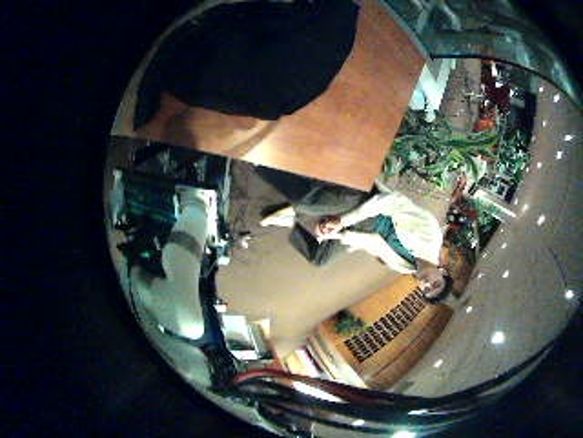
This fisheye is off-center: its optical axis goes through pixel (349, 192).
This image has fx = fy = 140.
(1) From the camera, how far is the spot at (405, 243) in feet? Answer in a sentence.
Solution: The spot at (405, 243) is at a depth of 2.4 feet.
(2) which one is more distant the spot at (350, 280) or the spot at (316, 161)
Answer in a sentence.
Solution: Comparing how far the spot at (350, 280) and the spot at (316, 161) are from the camera, the farther is the spot at (350, 280).
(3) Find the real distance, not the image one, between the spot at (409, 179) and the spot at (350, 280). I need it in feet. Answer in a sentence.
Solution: In the real scene, the spot at (409, 179) and the spot at (350, 280) are separated by 7.9 feet, point to point.
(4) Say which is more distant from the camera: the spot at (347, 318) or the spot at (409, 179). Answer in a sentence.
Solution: Checking the spot at (347, 318) against the spot at (409, 179), the farther from the camera turns out to be the spot at (347, 318).
